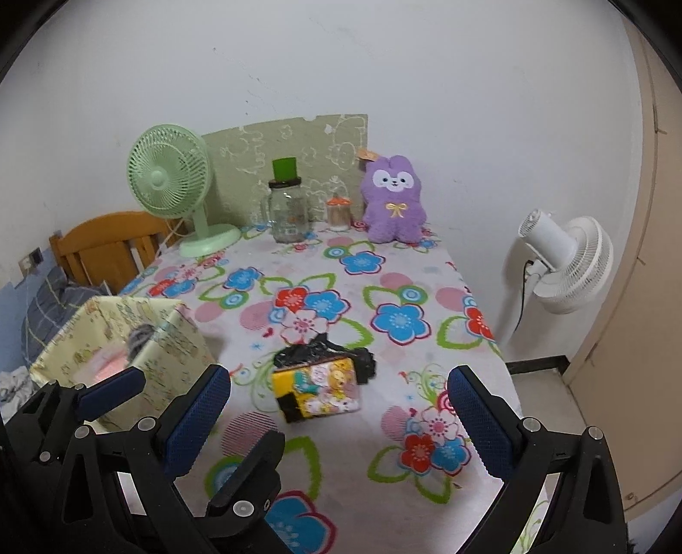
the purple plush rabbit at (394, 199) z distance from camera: 0.533 m
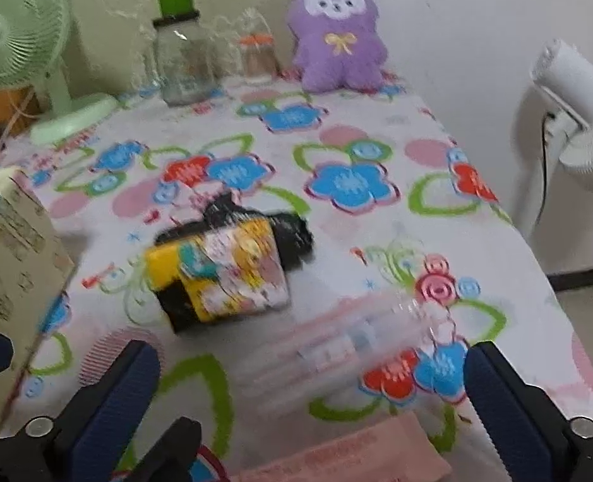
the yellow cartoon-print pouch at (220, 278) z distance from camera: 0.214 m
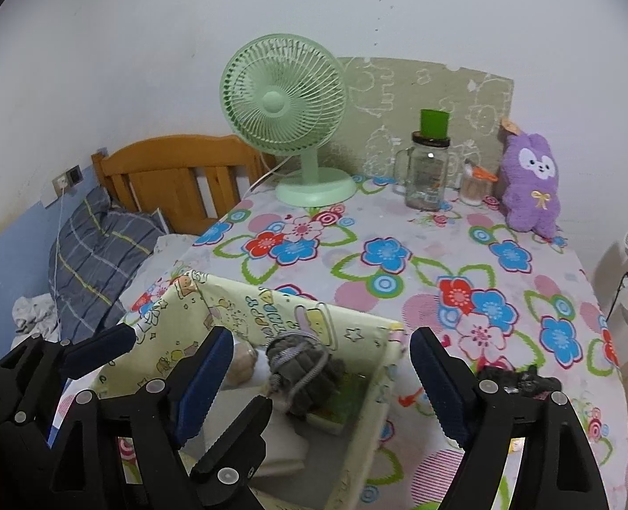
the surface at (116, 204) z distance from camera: 0.969 m
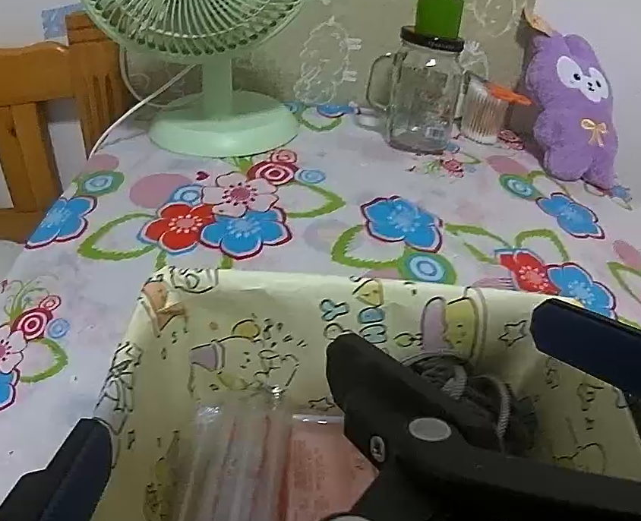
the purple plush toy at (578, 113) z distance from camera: 0.512 m
